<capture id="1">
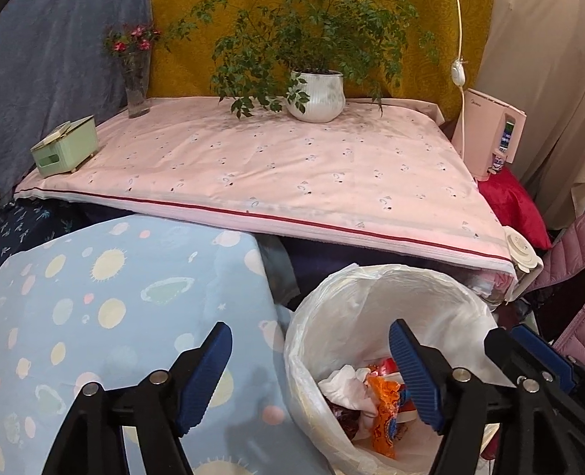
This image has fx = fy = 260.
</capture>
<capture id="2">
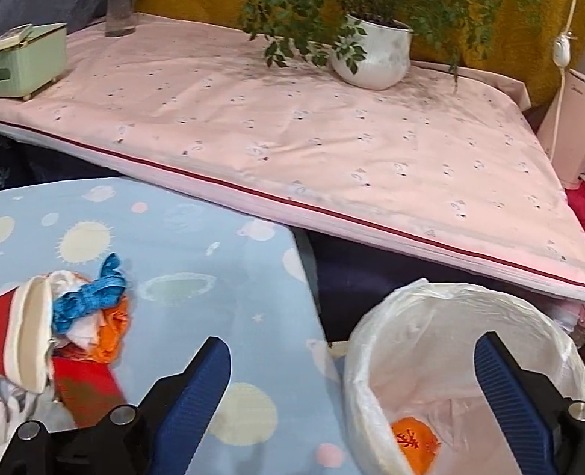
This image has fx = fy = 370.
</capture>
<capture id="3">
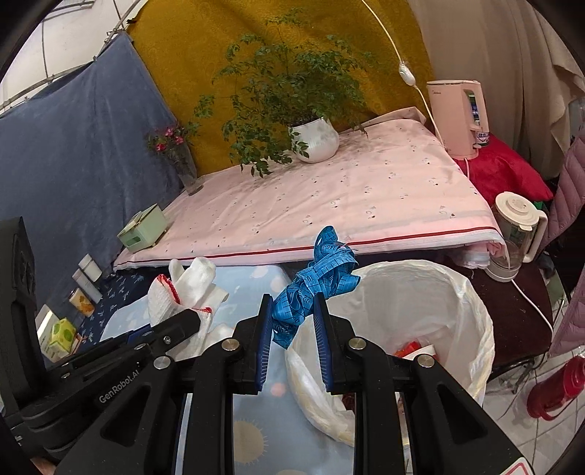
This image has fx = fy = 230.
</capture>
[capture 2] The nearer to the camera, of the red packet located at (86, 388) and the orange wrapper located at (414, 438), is the red packet.
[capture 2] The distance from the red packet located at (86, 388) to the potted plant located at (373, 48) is 0.668 meters.
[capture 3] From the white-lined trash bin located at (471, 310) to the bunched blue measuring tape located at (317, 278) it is 0.219 meters.
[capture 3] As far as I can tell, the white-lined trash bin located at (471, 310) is 0.203 meters from the camera.
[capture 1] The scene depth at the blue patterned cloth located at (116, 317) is 0.260 meters.
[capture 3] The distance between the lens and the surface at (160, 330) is 0.106 meters.
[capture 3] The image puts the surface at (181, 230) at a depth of 0.728 meters.
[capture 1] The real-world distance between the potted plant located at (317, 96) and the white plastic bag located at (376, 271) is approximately 0.486 meters.
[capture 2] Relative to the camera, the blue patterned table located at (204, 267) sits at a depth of 0.350 meters.
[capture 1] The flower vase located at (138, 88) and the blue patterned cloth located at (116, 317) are 0.989 meters apart.
